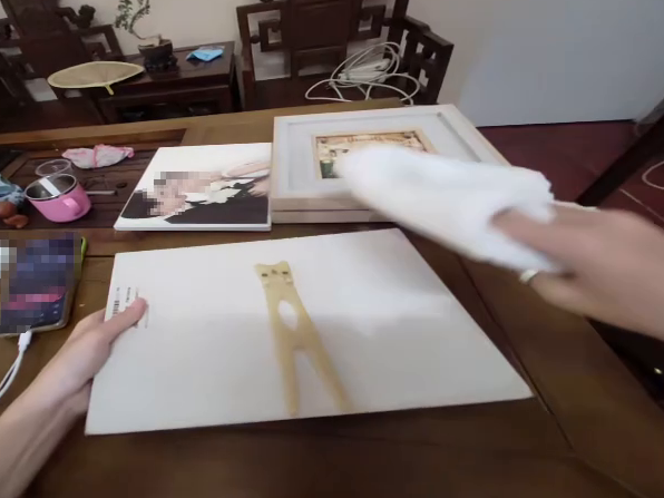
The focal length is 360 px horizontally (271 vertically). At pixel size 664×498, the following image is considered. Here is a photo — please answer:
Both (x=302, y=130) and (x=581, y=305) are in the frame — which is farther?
(x=302, y=130)

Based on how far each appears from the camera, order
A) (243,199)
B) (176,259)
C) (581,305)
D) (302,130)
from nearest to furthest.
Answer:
(581,305), (176,259), (243,199), (302,130)

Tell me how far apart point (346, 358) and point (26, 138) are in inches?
33.87

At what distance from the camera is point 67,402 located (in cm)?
22.7

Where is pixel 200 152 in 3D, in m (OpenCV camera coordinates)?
(-0.209, -0.211, 0.545)

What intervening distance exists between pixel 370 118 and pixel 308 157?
0.557 ft

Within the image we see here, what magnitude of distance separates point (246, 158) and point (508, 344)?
1.374ft

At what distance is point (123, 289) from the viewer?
0.998 ft

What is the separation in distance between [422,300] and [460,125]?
0.345 meters

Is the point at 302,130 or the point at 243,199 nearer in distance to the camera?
the point at 243,199

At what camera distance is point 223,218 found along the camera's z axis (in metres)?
0.431

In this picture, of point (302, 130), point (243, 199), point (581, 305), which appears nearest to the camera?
point (581, 305)

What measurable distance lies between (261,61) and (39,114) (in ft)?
3.478

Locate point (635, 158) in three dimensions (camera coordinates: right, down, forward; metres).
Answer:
(0.491, -0.216, 0.803)

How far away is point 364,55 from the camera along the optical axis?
128.5cm

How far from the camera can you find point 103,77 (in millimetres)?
885

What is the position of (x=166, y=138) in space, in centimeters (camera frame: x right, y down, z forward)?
(-31.1, -28.6, 61.7)

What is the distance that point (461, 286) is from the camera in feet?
1.368

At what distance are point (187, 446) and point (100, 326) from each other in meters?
0.125

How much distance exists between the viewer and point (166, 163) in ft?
1.666

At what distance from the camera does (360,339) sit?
0.312 m

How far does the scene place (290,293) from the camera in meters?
0.333
